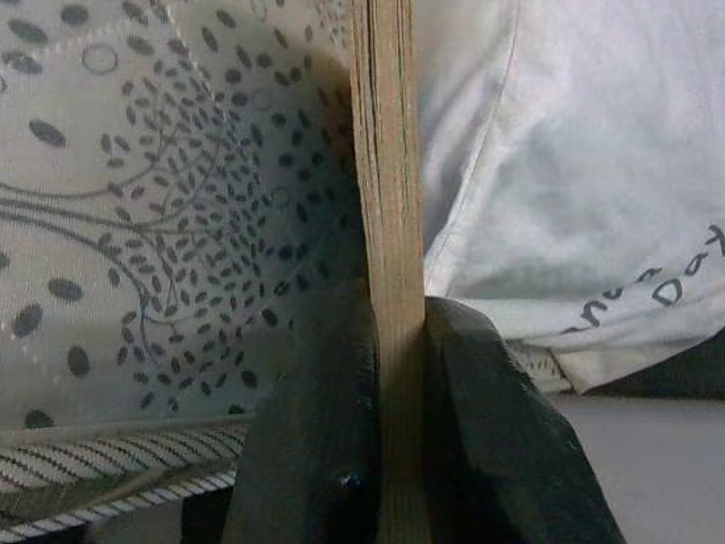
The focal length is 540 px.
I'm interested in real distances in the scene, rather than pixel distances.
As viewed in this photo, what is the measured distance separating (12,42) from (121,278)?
0.182ft

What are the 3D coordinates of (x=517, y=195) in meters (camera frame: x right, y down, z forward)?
(0.059, -0.029, 0.206)

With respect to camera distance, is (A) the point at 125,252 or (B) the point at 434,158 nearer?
(A) the point at 125,252

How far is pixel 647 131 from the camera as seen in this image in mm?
215

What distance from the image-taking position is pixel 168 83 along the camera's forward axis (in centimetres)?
14.5

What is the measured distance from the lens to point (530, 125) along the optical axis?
0.209 m

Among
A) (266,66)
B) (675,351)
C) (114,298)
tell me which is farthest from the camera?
(675,351)

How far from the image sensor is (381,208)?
8.6cm

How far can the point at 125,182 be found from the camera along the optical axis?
0.129 metres

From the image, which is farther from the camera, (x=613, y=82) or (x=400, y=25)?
(x=613, y=82)

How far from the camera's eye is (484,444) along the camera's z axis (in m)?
0.061

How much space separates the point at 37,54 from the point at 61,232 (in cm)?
4.1

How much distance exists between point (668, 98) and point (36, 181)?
0.226 m

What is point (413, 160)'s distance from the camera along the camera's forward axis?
86 mm

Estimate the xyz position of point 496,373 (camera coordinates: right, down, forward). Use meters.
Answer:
(0.017, 0.013, 0.069)

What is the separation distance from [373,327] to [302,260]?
0.105m

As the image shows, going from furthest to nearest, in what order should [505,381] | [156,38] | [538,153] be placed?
[538,153] → [156,38] → [505,381]

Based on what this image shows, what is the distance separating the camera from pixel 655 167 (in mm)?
223

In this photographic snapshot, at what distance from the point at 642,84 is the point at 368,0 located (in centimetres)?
16.9

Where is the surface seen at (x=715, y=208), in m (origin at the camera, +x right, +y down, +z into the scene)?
(0.171, -0.031, 0.261)

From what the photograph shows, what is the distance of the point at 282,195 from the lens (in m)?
0.177

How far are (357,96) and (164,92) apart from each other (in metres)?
0.079

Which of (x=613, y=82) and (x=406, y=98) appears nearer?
(x=406, y=98)
